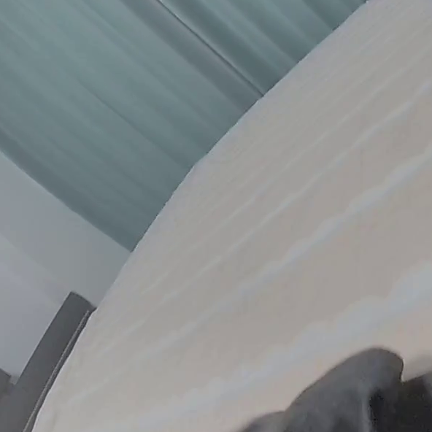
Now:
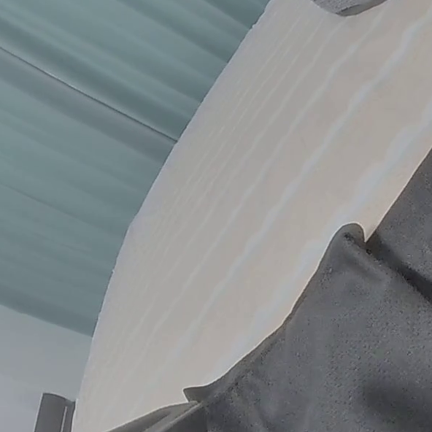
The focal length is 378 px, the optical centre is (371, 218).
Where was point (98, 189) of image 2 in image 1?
[176, 119]
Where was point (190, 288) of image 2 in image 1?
[203, 278]
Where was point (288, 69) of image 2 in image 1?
[380, 64]
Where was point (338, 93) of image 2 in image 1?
[422, 123]
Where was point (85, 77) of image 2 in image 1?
[190, 10]
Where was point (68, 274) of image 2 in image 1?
[128, 189]
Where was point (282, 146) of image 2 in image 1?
[340, 161]
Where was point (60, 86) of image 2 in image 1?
[164, 12]
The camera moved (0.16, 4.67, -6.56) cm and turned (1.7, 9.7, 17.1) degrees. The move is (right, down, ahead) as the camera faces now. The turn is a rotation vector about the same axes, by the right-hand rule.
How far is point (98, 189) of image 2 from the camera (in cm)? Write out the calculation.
Match in image 1: (176, 119)
Lens distortion: too large to triangulate
Depth by eye ≈ 159.6 cm
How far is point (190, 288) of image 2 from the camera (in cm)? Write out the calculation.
Match in image 1: (203, 278)
Lens distortion: too large to triangulate
Depth by eye ≈ 38.0 cm
